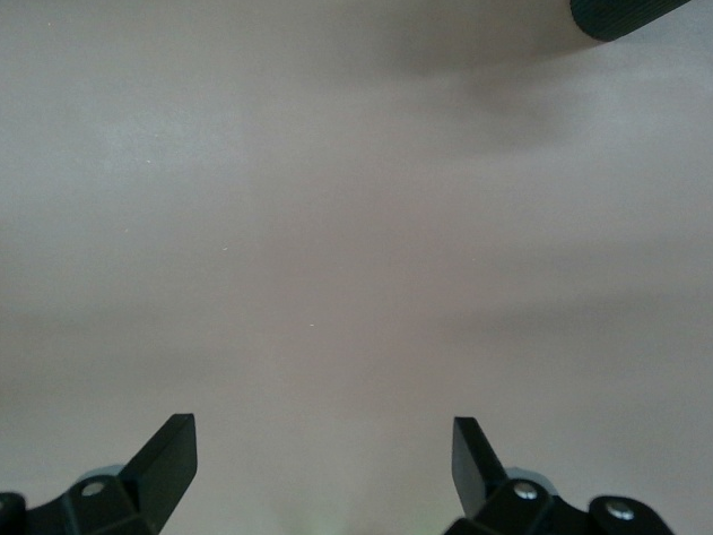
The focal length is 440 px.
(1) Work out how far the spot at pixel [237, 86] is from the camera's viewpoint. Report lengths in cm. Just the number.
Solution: 53.0
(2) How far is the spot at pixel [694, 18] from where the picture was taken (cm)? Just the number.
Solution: 50.9
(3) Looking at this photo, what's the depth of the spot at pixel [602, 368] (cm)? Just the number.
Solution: 60.0
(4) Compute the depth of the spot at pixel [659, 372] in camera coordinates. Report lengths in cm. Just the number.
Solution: 60.0
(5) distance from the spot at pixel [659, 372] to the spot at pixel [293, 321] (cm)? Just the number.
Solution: 51.1
